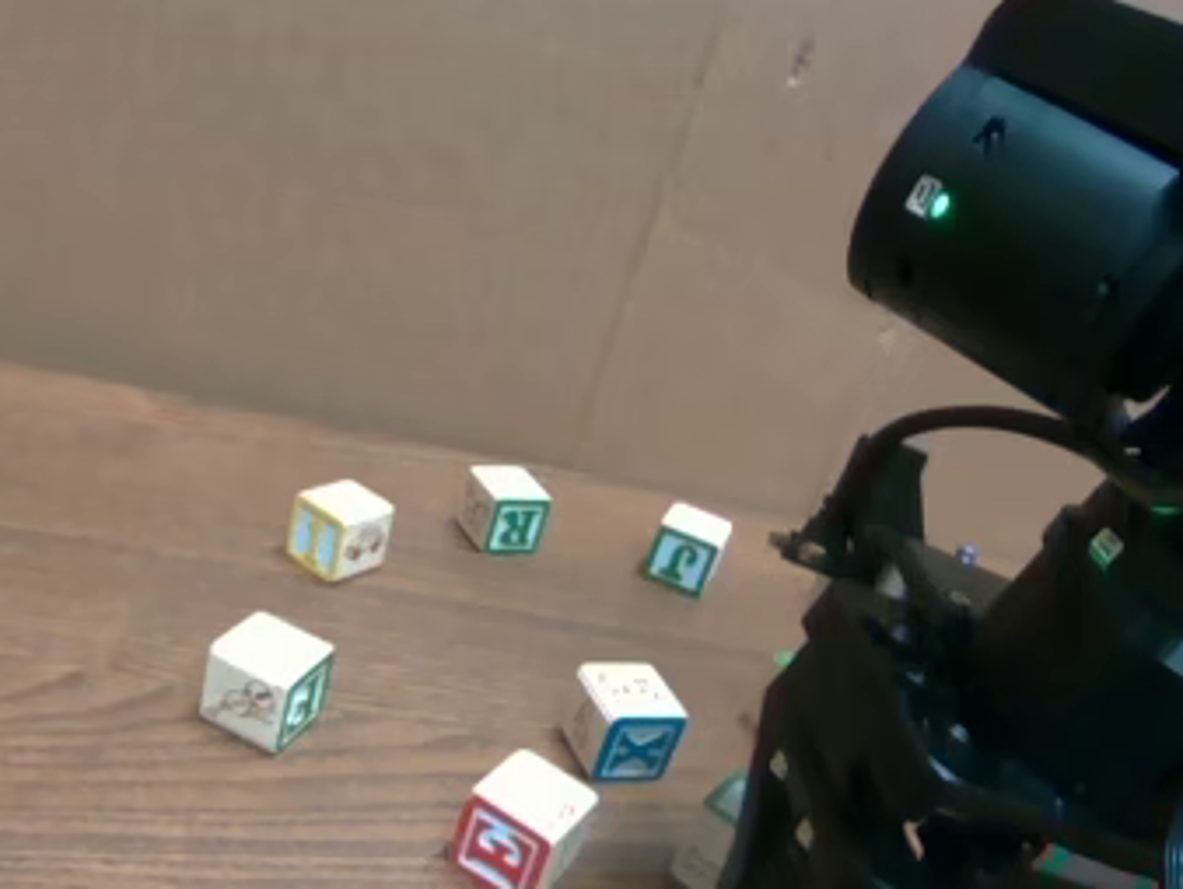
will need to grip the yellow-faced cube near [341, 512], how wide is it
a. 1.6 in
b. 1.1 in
a.
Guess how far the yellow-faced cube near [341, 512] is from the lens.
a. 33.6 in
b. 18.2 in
b.
